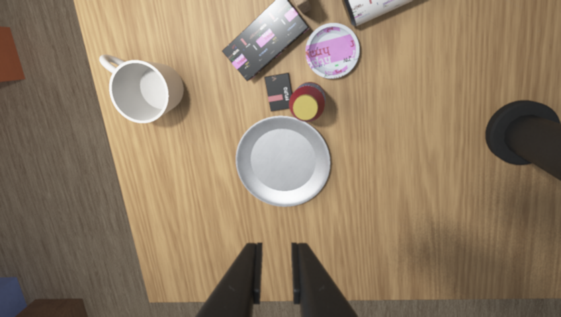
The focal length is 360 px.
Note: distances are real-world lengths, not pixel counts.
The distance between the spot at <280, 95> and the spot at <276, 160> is 4.0 inches.
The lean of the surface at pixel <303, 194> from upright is 65°.
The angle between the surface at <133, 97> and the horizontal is 84°.
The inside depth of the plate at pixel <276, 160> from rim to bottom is 0.4 inches.
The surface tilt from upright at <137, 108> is 6°.
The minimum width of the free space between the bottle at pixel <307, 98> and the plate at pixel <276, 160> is 0.4 inches.
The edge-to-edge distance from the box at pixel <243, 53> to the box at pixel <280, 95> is 0.4 inches.
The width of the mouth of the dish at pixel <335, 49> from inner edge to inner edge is 2.6 inches.
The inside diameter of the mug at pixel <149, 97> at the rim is 3.1 inches.
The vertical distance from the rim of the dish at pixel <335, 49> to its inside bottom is 0.5 inches.
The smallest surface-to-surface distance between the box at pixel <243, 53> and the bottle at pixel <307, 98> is 2.1 inches.
